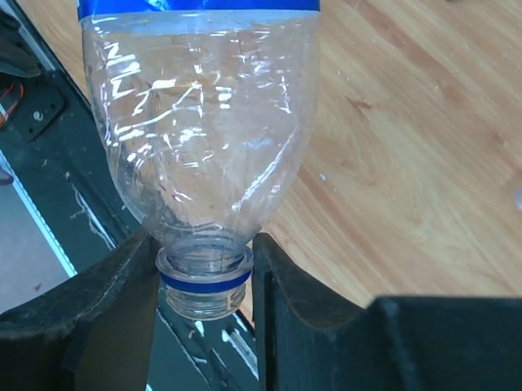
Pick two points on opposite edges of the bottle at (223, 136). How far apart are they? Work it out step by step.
True size: about 6.0 cm
Edge pixels: (100, 136), (307, 136)
Apparent size = 307 - 100 = 207 px
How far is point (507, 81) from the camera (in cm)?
33.2
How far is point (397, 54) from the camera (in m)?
0.36
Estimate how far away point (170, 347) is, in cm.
40.6
